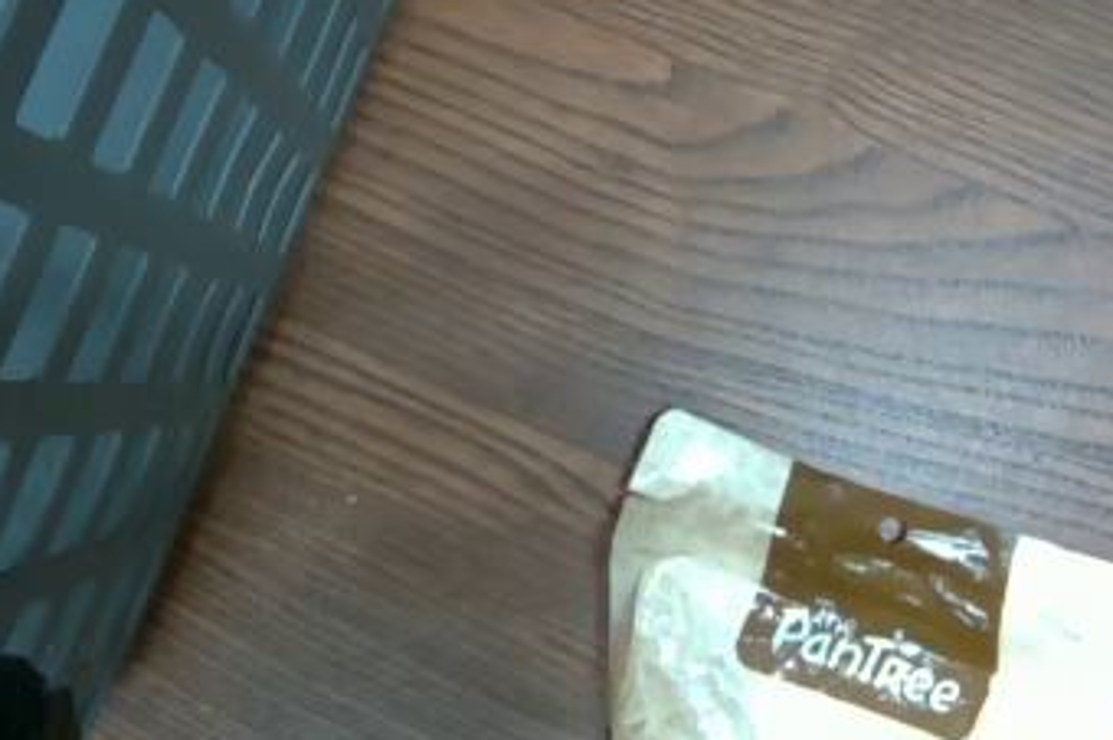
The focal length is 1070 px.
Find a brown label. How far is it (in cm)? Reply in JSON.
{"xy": [875, 620], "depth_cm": 30.2}
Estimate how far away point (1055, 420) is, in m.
0.320
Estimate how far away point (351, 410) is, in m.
0.330
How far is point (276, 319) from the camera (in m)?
0.334
